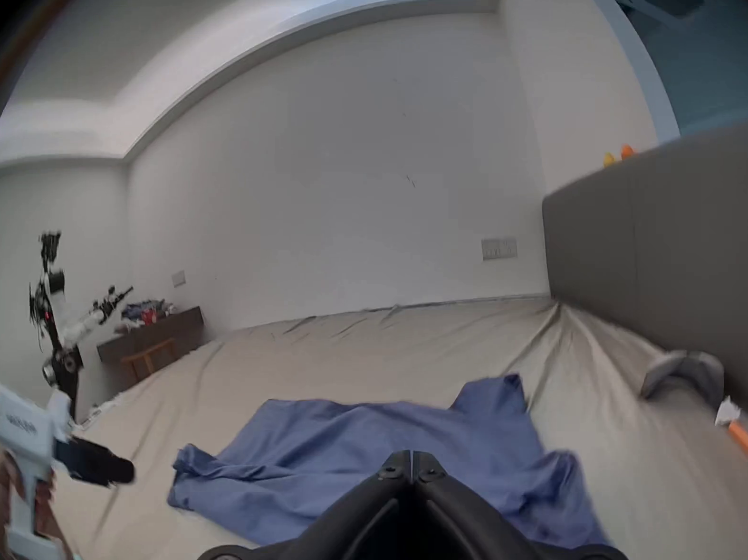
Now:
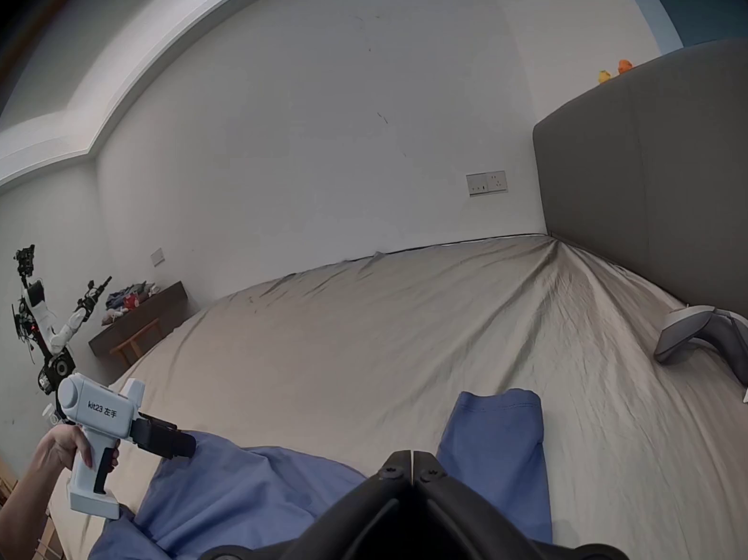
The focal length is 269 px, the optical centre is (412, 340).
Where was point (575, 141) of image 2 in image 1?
[580, 215]
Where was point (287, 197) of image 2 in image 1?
[316, 244]
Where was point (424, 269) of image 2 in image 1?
[443, 325]
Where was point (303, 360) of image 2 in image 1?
[342, 395]
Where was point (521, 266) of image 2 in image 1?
[529, 325]
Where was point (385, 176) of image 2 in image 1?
[408, 236]
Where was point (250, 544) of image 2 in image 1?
hidden
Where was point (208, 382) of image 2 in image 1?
[242, 405]
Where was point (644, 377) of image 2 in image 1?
[632, 411]
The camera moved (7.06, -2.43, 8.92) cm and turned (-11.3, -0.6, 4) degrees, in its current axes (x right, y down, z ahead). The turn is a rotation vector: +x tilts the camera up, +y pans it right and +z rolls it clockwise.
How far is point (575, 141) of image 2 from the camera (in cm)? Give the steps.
Match in image 1: (580, 215)
Lens distortion: too large to triangulate
Estimated depth ≈ 56.0 cm
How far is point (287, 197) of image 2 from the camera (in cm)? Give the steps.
Match in image 1: (316, 244)
Lens distortion: too large to triangulate
Estimated depth ≈ 113.3 cm
